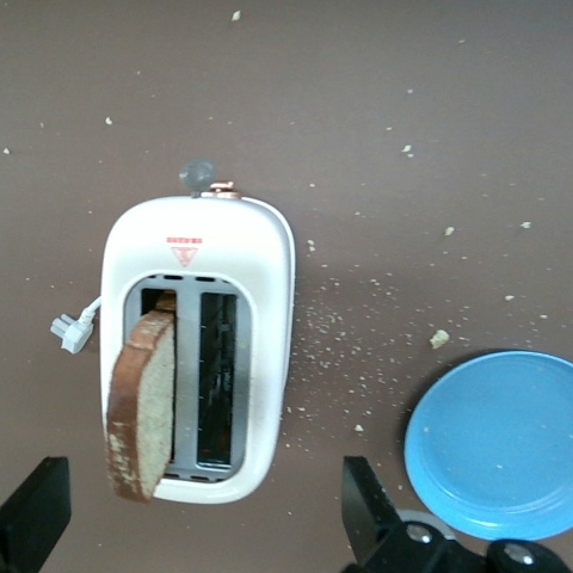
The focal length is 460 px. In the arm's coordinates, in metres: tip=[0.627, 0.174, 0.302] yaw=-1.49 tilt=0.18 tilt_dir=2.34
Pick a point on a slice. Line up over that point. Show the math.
Slice: at (139, 429)
Going straight down, the gripper lands at: (251, 339)
Error right in the picture ~ -0.057 m
Error up in the picture ~ -0.033 m
Picture right, in the arm's axes = (cos(yaw), sin(yaw)) = (cos(-1.49), sin(-1.49)) = (0.081, -0.997)
Picture up, in the arm's axes = (-sin(yaw), cos(yaw)) = (0.997, 0.081)
Move = error right * picture right + error up * picture up = -0.057 * (0.081, -0.997) + (-0.033) * (0.997, 0.081) = (-0.038, 0.054) m
Target = tip + move = (0.627, 0.174) + (-0.038, 0.054) = (0.589, 0.228) m
Length of the move = sqrt((-0.038)**2 + 0.054**2) = 0.066 m
Lined up before the move (within 0.02 m)? 0.066 >= 0.02, so no
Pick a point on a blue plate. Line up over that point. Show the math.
Blue plate: at (510, 438)
Going straight down, the gripper lands at: (251, 339)
Error right in the picture ~ 0.241 m
Error up in the picture ~ -0.148 m
Picture right, in the arm's axes = (cos(yaw), sin(yaw)) = (cos(-1.49), sin(-1.49)) = (0.081, -0.997)
Picture up, in the arm's axes = (-sin(yaw), cos(yaw)) = (0.997, 0.081)
Move = error right * picture right + error up * picture up = 0.241 * (0.081, -0.997) + (-0.148) * (0.997, 0.081) = (-0.128, -0.252) m
Target = tip + move = (0.627, 0.174) + (-0.128, -0.252) = (0.499, -0.078) m
Length of the move = sqrt((-0.128)**2 + (-0.252)**2) = 0.283 m
Lined up before the move (within 0.02 m)? 0.283 >= 0.02, so no
